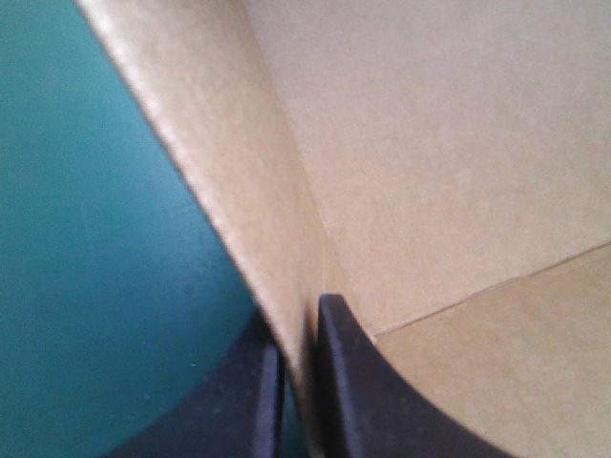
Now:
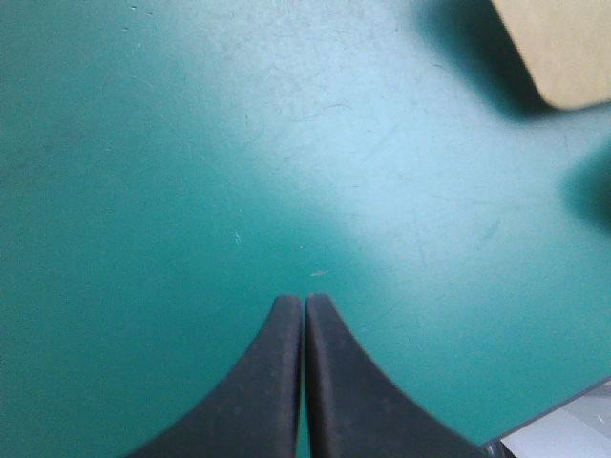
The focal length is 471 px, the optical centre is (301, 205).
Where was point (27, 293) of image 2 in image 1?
out of view
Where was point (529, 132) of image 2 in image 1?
out of view
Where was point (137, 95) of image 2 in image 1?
out of view
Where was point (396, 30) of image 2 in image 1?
out of view
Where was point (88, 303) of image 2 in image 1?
out of view
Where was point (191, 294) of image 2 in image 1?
out of view
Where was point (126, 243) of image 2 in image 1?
out of view
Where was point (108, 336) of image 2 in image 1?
out of view
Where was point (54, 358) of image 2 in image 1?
out of view
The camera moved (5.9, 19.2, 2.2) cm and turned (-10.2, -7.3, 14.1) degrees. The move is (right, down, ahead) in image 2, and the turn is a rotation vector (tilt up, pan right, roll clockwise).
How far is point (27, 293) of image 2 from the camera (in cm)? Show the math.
In image 1: out of view, so can't triangulate
Depth by eye ≈ 26.5 cm
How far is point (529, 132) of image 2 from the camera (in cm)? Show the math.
In image 1: out of view, so can't triangulate
Depth by eye ≈ 25.7 cm
